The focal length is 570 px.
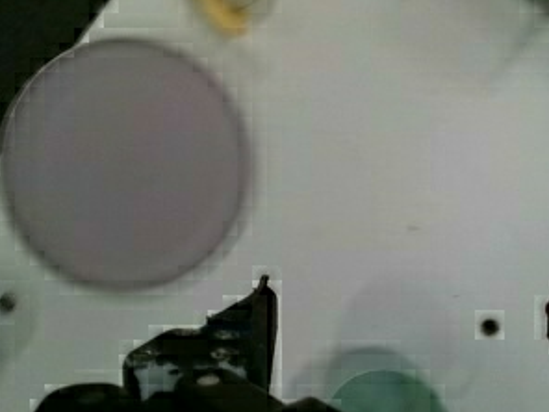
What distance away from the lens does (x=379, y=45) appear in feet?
1.870

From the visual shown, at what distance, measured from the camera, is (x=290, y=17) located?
1.838 feet

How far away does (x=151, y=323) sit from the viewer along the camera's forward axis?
582 millimetres

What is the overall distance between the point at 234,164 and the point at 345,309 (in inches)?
7.23

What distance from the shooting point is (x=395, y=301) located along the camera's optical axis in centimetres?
57.8

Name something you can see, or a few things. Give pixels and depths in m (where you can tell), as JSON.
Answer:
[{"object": "teal mug", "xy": [377, 396], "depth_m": 0.569}, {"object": "grey plate", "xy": [123, 158]}]

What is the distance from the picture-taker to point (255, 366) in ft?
0.375

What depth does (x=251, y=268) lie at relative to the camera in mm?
579

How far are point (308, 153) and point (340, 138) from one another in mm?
35

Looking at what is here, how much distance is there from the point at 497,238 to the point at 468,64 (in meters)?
0.179

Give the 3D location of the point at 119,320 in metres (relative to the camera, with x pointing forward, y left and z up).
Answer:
(0.585, 0.156, -0.115)

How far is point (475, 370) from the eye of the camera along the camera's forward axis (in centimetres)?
57.9

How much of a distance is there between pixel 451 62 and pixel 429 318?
260 mm

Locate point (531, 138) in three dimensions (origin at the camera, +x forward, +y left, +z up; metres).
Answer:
(0.574, -0.262, 0.069)

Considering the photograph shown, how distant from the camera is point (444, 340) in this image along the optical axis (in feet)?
1.902
